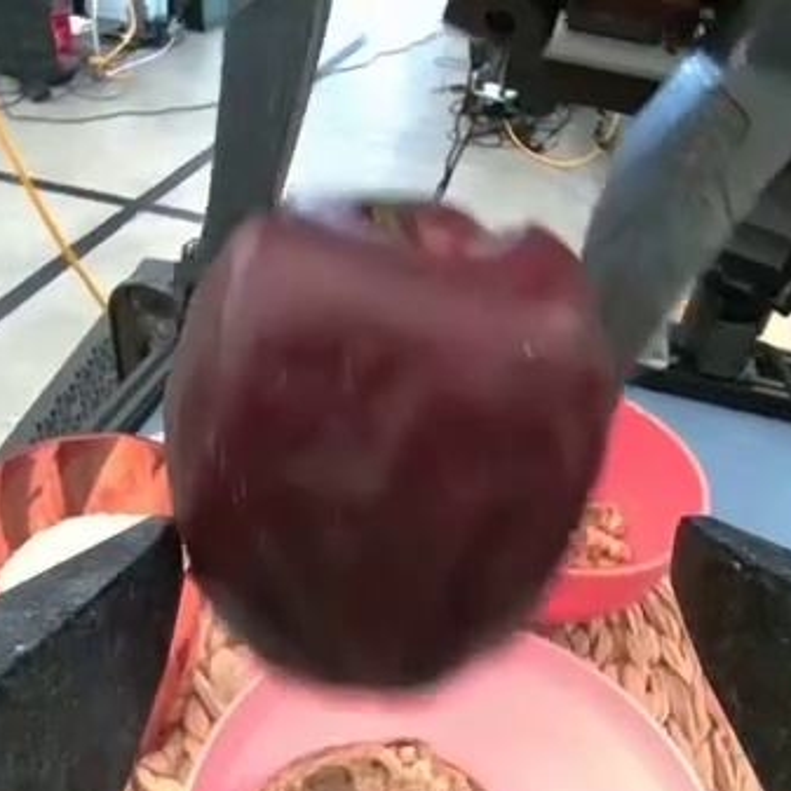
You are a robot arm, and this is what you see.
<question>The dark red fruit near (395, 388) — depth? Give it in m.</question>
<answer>~0.090 m</answer>
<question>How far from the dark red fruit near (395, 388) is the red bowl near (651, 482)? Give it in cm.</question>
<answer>~33.5 cm</answer>
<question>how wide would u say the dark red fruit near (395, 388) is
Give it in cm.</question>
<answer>~5.8 cm</answer>
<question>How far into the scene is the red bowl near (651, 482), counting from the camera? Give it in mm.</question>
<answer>~391 mm</answer>
